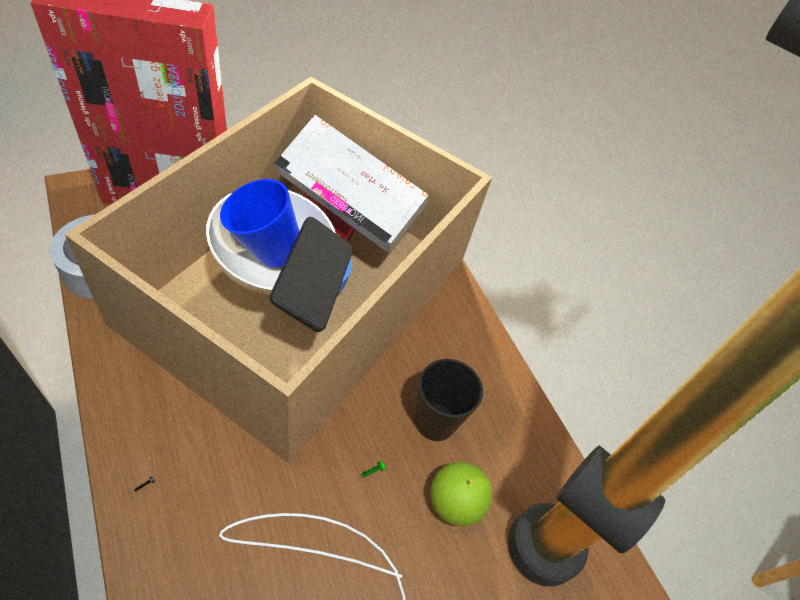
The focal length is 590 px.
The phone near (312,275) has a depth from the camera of 67 cm.
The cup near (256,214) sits 74 cm from the camera.
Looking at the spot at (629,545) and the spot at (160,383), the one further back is the spot at (160,383).
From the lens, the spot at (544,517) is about 61 cm away.
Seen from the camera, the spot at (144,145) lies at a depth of 77 cm.
